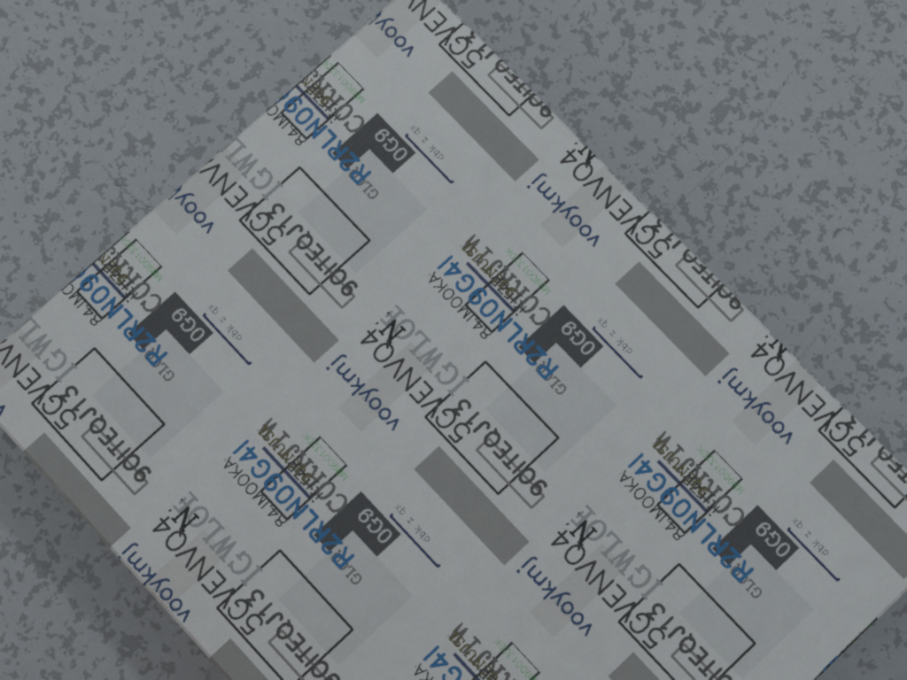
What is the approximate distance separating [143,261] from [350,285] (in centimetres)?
5.7

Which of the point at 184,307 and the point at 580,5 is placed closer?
the point at 184,307

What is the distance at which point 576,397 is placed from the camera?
0.545 metres

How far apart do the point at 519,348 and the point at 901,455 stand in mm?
116

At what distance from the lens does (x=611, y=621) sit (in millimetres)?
532

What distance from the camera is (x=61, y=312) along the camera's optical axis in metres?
0.549

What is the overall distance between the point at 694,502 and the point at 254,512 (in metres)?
0.118

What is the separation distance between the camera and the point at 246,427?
0.543 metres

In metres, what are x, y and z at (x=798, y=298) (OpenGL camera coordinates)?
(0.100, 0.012, -0.582)

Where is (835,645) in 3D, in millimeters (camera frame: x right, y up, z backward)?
(101, -81, -531)

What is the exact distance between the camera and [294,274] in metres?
0.551

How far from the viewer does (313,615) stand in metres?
0.532

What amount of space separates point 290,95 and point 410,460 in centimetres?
10.9

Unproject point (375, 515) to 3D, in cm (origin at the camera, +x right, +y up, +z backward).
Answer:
(-2.1, -4.7, -53.8)

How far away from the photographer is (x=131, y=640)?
56.0cm

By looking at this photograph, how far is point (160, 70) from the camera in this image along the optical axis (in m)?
0.595

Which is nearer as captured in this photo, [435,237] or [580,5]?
[435,237]

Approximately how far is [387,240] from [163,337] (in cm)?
6.7

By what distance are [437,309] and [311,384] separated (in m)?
0.040

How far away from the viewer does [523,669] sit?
20.85 inches

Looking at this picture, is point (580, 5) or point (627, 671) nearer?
point (627, 671)
